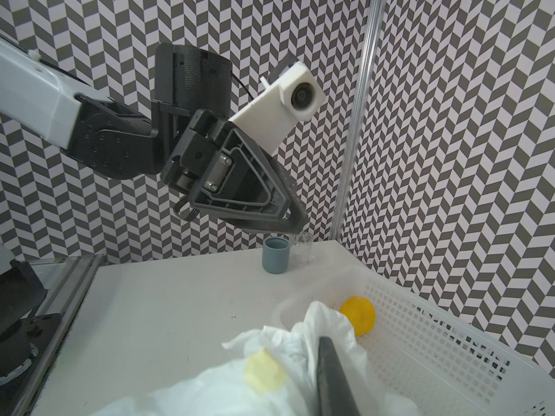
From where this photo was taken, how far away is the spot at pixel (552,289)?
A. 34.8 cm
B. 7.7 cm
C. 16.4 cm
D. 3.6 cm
A. 34.8 cm
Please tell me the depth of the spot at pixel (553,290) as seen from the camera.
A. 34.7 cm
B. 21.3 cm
A. 34.7 cm
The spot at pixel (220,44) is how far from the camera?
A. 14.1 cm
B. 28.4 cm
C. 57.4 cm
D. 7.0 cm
C. 57.4 cm
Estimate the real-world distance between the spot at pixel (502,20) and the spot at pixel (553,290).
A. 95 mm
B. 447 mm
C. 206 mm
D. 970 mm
B. 447 mm
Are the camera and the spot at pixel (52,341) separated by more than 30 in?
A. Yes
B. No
B. No
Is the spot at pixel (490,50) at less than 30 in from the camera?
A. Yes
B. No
A. Yes
